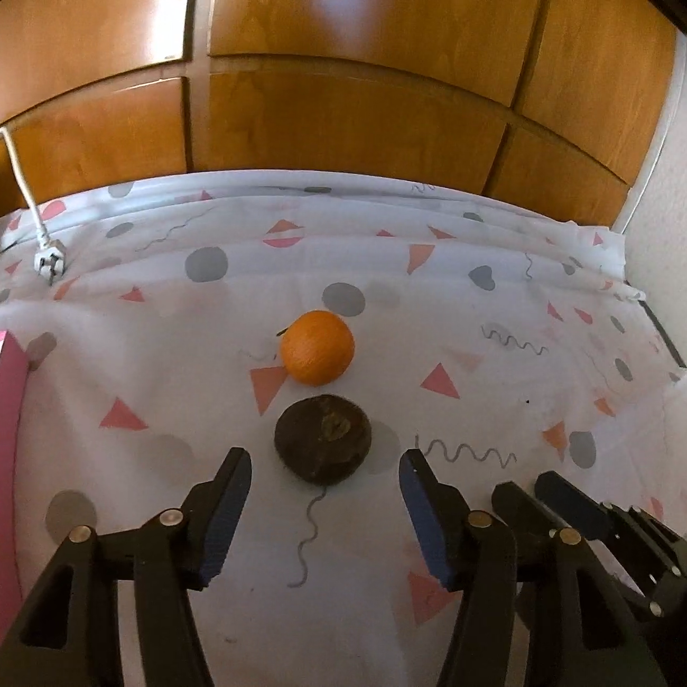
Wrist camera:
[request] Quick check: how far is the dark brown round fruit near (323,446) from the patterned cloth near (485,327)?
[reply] 167 mm
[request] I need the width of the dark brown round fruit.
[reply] 42 mm
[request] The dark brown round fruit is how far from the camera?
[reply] 132 mm
